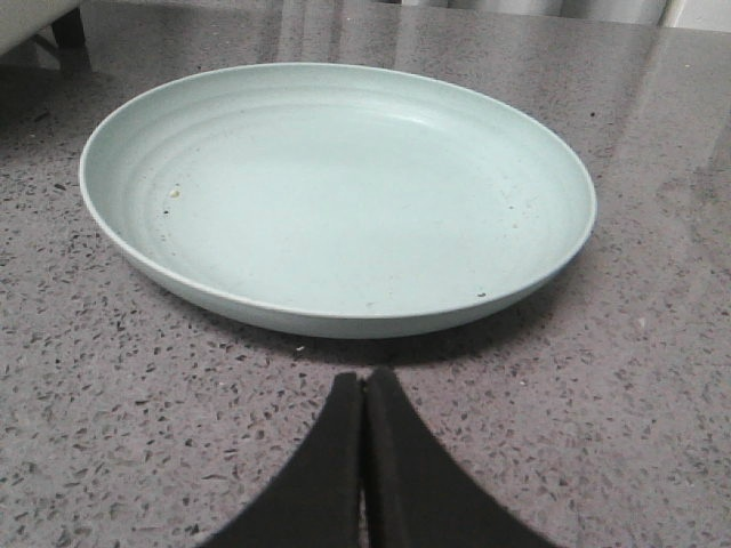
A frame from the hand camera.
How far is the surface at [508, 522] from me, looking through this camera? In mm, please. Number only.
65
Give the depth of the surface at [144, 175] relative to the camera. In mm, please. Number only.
240
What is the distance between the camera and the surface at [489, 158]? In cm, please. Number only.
27.9
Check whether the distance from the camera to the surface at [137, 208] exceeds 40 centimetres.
No
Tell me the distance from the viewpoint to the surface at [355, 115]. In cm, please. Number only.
30.8
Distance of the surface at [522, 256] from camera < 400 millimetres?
Yes
